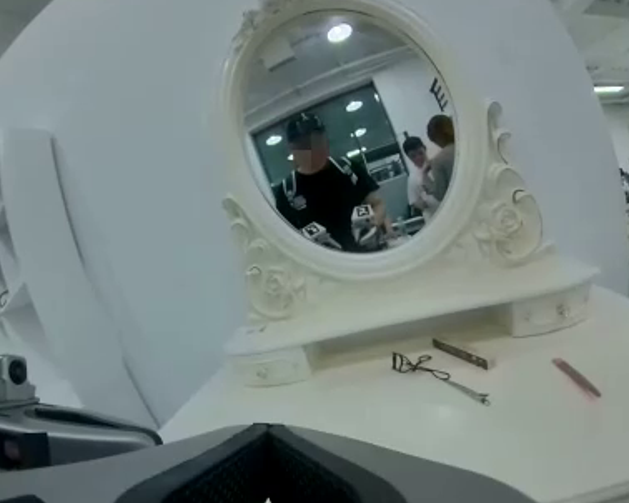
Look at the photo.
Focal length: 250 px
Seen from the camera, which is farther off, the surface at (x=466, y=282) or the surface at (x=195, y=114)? The surface at (x=195, y=114)
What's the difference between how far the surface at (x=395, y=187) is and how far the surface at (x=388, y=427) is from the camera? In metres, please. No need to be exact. Roughly 0.26 meters
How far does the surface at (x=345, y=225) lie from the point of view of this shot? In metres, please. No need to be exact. Roughly 0.56 meters
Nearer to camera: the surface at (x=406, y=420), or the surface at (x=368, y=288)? The surface at (x=406, y=420)
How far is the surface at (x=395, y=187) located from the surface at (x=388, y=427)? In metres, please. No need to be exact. Roughly 0.45 meters
